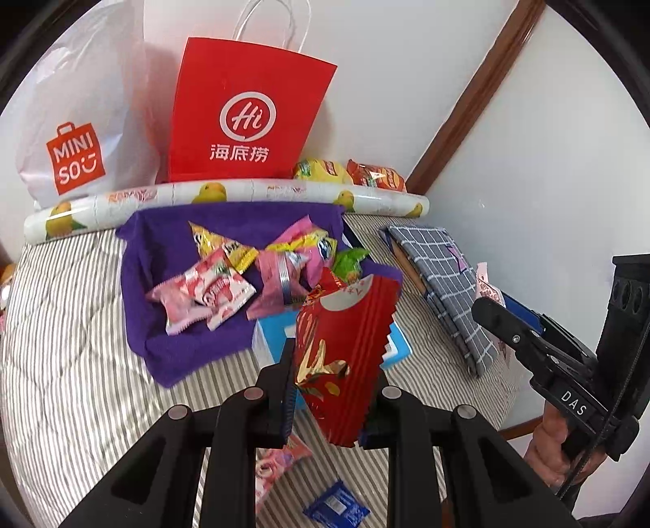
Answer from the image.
Question: Is the red snack packet at [345, 353] nearer the camera than the pink packet at [280, 459] is?
Answer: Yes.

Question: Estimate the distance from the camera to the printed roll at [228, 195]. A rough figure will do. Don't use digits.
Answer: Three hundred thirty-seven millimetres.

Question: Not the pixel distance, the real one: how far is the printed roll at [228, 195] from the red paper bag at [244, 114]? A rough figure will do. Don't use digits.
Answer: One hundred twenty-seven millimetres.

